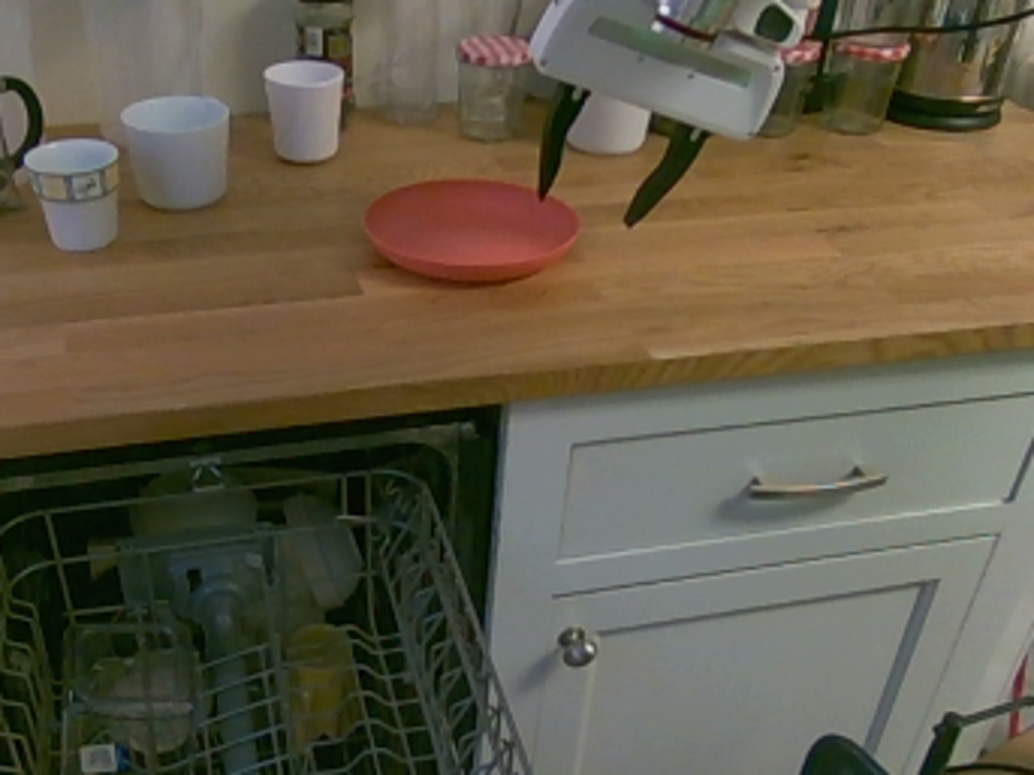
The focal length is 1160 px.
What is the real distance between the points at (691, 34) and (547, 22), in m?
0.109
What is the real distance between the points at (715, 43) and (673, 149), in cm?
8.8
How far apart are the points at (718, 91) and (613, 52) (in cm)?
9.5
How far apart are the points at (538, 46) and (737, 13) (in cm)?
14.6
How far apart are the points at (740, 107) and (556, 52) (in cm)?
16.0
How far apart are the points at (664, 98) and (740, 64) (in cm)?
6.1
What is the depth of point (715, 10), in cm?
85.3
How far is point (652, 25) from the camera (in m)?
0.882
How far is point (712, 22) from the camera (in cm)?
85.9
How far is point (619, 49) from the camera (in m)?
0.892
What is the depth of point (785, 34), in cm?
87.9
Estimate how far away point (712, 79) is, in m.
0.912
